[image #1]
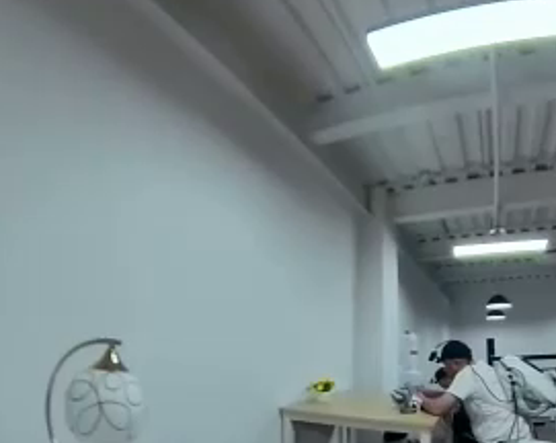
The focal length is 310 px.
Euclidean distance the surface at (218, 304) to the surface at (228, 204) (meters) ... 0.56
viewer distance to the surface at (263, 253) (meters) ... 1.99
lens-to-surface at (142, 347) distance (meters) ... 1.26
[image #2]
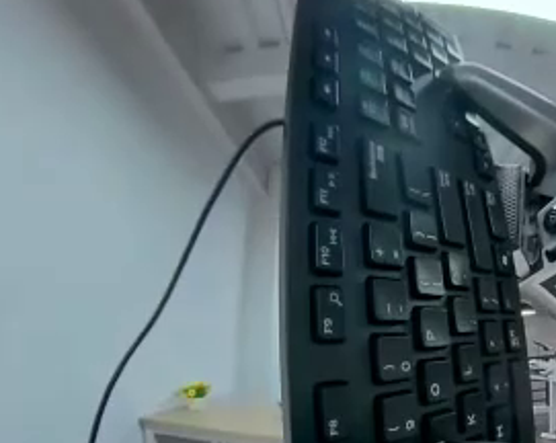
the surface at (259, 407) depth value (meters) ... 1.88
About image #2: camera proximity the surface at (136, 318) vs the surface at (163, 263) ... surface at (136, 318)
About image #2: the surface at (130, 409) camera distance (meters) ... 1.39
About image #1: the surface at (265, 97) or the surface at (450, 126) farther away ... surface at (450, 126)
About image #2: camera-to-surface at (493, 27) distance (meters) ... 1.54
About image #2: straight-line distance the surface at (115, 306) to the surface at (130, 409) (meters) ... 0.51
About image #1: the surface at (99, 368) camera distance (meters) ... 0.45
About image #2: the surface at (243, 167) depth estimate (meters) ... 2.82
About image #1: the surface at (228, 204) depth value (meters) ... 1.82
